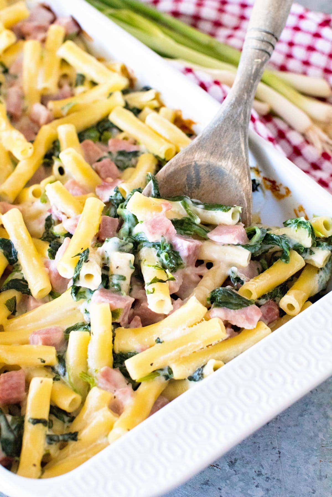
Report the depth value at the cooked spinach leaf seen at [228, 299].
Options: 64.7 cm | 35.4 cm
35.4 cm
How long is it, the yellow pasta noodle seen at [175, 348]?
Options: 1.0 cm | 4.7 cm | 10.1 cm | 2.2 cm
4.7 cm
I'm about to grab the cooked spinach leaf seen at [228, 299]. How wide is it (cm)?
0.9 cm.
